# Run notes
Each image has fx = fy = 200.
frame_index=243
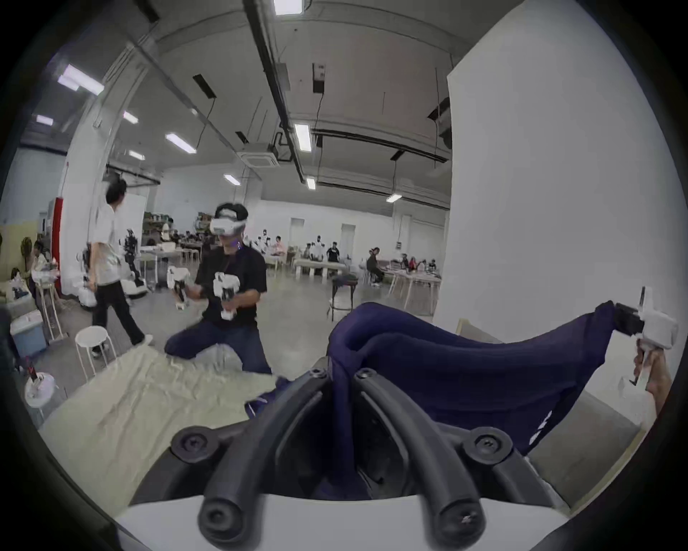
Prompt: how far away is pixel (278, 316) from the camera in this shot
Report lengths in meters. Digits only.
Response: 3.1

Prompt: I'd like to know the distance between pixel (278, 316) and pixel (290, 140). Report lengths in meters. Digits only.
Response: 4.1

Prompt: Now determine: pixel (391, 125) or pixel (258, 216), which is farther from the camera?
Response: pixel (258, 216)

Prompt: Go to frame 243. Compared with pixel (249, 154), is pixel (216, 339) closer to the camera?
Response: Yep.

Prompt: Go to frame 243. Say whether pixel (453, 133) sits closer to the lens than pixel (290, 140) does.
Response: Yep.

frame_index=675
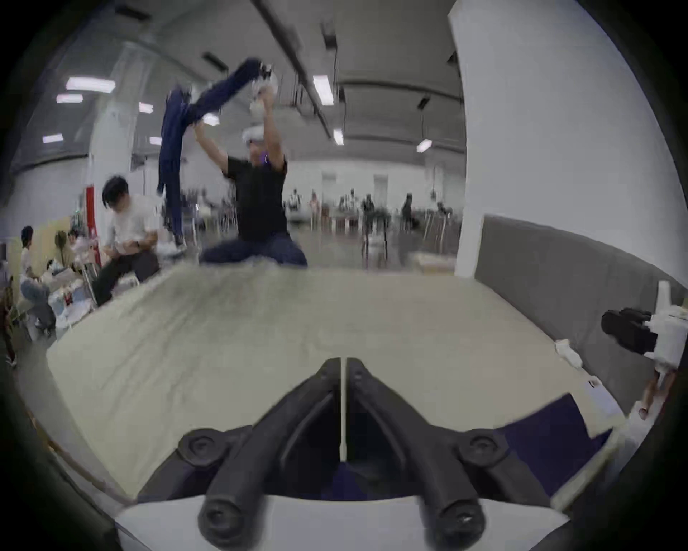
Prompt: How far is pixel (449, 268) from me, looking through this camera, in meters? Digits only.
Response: 2.9

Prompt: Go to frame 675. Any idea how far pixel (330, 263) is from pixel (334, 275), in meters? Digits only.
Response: 2.0

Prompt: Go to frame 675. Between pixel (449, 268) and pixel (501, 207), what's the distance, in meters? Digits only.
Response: 2.1

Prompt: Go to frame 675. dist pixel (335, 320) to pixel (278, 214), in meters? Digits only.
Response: 1.0

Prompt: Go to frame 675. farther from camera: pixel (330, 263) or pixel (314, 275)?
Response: pixel (330, 263)

